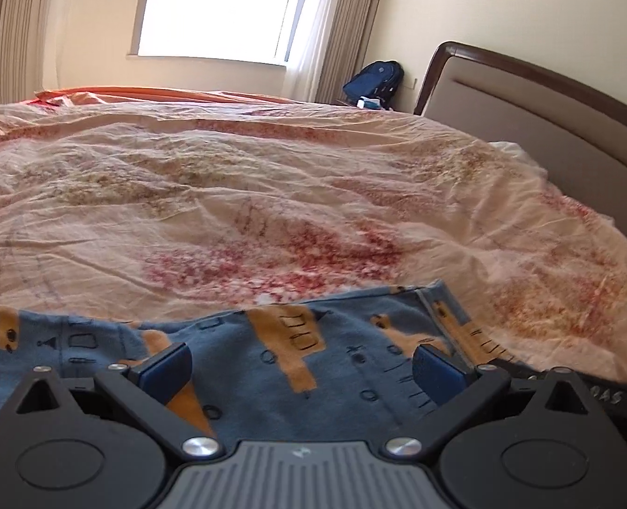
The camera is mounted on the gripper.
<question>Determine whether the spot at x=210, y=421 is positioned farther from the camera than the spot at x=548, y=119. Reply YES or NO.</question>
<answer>NO</answer>
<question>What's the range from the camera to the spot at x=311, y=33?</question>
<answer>234 centimetres</answer>
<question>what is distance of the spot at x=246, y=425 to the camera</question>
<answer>16 centimetres</answer>
